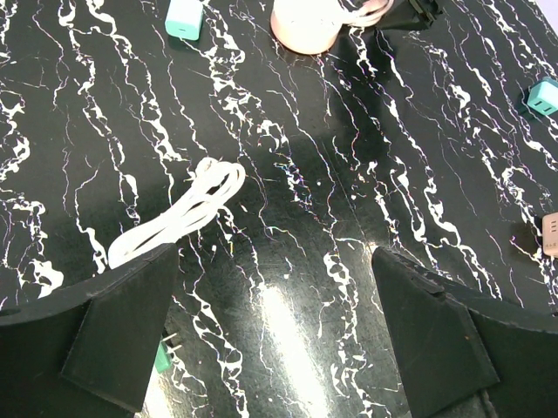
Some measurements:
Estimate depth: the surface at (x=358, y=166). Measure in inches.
18.0 inches
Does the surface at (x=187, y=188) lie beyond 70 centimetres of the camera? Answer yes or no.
no
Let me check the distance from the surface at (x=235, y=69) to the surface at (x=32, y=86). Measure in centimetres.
24.7 centimetres
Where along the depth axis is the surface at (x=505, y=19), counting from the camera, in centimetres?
58.9 centimetres
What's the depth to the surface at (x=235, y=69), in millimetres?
460 millimetres
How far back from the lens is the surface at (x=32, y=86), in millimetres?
402 millimetres
